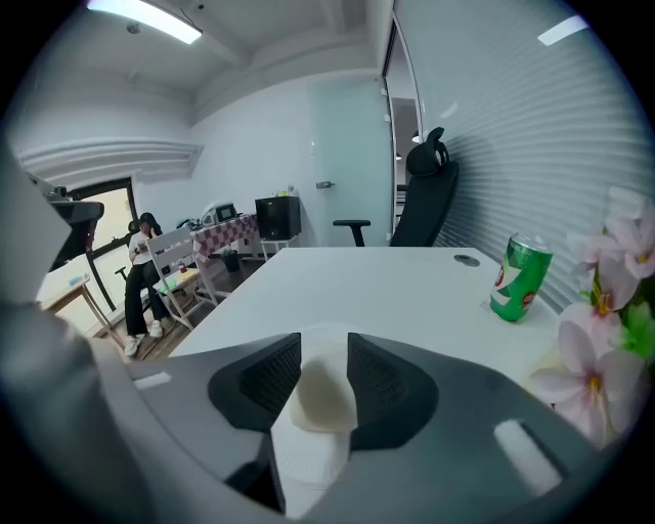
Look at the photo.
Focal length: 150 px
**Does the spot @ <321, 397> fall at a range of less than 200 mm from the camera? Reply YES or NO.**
YES

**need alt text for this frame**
Fisheye view from a gripper over a white table with a green soda can and pink flowers on the right, and a person by a window in the background.

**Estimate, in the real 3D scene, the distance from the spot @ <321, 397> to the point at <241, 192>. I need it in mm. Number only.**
2568

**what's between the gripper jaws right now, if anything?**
There's a smooth, rounded off-white object between the jaws, though I can't tell exactly what it is.

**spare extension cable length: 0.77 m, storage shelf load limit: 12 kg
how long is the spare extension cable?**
The spare extension cable is 0.77 m long.

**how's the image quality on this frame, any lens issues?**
It's a bright wide-angle shot with fisheye distortion and black corners, and the left edge is blurry.

